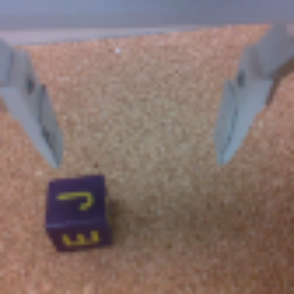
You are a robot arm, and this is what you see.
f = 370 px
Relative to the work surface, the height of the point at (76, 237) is 0.02 m.
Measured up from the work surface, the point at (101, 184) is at 0.03 m.
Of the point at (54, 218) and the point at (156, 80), the point at (54, 218) is higher.
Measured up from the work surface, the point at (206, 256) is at 0.00 m.
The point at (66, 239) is 0.02 m above the work surface.
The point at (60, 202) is 0.03 m above the work surface.
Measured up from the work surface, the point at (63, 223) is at 0.03 m.
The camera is 0.23 m above the work surface.
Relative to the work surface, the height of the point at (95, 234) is 0.02 m.
